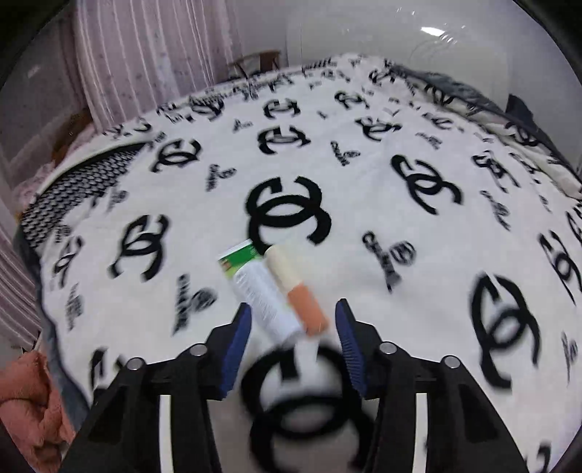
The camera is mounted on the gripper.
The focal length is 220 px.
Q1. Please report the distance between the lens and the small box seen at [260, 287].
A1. 18.7 centimetres

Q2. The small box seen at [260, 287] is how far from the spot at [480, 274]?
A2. 20.6 centimetres

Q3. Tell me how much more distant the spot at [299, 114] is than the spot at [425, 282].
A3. 27.5 centimetres

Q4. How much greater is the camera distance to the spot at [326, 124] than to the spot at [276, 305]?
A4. 21.3 centimetres

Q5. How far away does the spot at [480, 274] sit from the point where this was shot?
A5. 15.4 centimetres

